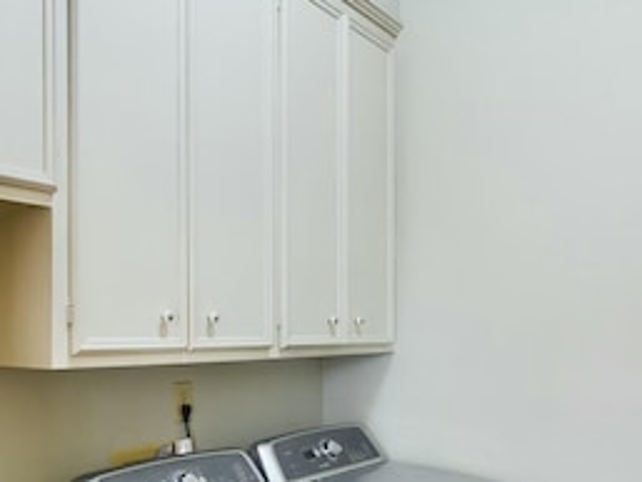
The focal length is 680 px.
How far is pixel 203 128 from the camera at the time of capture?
165cm

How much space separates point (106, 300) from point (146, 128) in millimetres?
389

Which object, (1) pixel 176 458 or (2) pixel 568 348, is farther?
(2) pixel 568 348

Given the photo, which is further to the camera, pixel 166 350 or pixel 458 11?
pixel 458 11

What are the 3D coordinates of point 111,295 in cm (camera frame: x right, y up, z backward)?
(-44, -11, -135)

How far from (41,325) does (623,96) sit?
5.98 ft

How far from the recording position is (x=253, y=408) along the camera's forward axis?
224cm

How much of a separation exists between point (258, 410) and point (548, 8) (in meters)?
1.56

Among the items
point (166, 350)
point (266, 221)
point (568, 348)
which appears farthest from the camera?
point (568, 348)

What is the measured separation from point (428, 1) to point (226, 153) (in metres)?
1.22

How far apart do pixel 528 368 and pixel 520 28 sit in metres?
1.08

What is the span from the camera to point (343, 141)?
221 cm

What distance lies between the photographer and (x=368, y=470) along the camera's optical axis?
7.37 ft

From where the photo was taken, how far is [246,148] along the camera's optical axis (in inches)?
70.2

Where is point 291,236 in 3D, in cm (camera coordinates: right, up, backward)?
(-10, 0, -193)

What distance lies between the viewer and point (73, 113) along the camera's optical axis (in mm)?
1323

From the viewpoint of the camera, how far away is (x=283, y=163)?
75.3 inches

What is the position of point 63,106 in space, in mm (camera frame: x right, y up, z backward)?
(-502, 255, -1302)

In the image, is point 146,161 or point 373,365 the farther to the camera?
point 373,365

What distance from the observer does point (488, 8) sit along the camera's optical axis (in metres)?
2.51

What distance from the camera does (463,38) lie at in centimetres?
254

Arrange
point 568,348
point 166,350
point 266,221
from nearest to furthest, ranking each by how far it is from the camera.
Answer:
point 166,350
point 266,221
point 568,348

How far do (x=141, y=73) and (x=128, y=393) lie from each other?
829 mm
